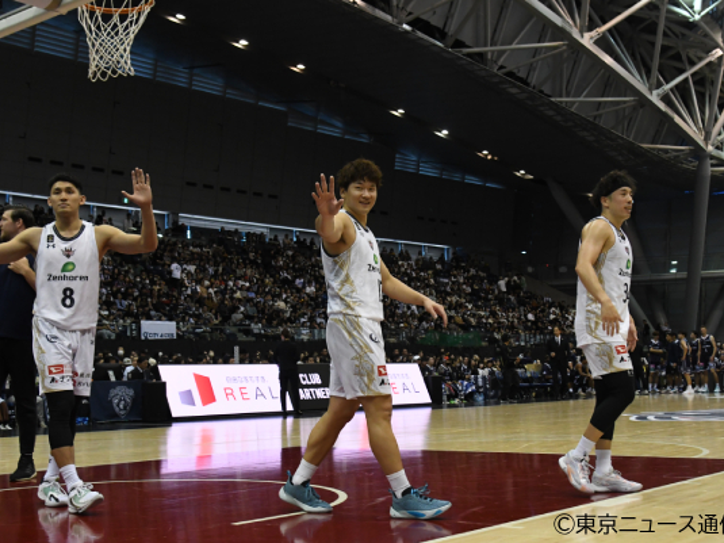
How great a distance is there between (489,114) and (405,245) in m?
15.1

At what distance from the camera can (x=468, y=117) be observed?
3286cm

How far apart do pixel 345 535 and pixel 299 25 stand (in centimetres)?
2235

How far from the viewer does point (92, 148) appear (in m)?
32.8

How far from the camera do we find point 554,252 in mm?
51674

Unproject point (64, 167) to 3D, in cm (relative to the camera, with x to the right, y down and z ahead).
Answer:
(-1168, -409, 3214)

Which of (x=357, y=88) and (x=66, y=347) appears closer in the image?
(x=66, y=347)

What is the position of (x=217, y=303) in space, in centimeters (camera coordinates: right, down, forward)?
(-485, 109, 2756)

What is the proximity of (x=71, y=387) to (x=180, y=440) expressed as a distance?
5.89m

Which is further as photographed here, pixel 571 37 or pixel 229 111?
pixel 229 111

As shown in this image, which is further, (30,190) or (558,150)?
(558,150)

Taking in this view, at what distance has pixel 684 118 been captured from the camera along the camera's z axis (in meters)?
34.9

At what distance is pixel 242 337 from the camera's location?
2213 centimetres

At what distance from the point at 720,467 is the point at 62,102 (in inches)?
1182

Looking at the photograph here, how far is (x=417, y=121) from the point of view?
35.9m

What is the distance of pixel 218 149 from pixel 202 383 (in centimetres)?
2161

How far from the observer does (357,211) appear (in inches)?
201

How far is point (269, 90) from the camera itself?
35.8 meters

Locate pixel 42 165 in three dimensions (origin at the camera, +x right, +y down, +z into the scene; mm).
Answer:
(-12268, -4055, 31451)

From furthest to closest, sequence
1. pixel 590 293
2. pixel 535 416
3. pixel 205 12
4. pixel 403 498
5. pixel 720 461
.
pixel 205 12
pixel 535 416
pixel 720 461
pixel 590 293
pixel 403 498

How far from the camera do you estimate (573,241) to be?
50476mm

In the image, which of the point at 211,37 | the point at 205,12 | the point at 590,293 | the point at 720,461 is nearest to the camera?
the point at 590,293

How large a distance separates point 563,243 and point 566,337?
2578 cm
